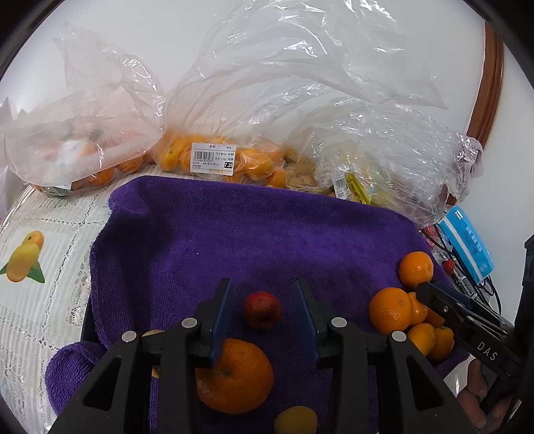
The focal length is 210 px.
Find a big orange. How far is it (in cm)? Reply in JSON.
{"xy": [235, 376], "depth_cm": 7.7}
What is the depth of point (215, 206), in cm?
17.8
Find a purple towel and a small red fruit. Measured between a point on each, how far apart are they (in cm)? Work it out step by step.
Purple towel: pixel (234, 234), depth ≈ 18.1 cm
Small red fruit: pixel (261, 309), depth ≈ 11.8 cm
Gap across the image ≈ 5.2 cm
Depth gap = 18.1 − 11.8 = 6.3 cm
Total distance = √(gap across the image² + depth gap²) = √(5.2² + 6.3²) = 8.2 cm
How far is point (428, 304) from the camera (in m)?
0.13
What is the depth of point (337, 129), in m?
0.19
